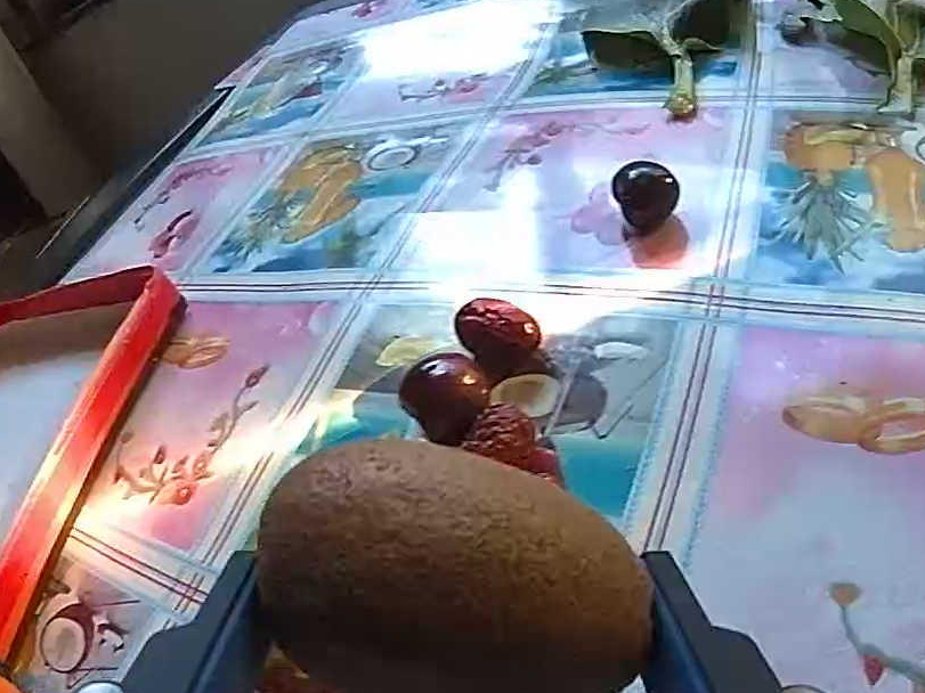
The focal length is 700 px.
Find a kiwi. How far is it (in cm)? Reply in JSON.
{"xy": [432, 583], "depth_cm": 9.3}
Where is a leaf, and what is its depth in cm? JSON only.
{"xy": [680, 6], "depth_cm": 35.2}
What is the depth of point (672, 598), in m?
0.100
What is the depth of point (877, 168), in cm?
23.6
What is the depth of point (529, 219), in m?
0.286
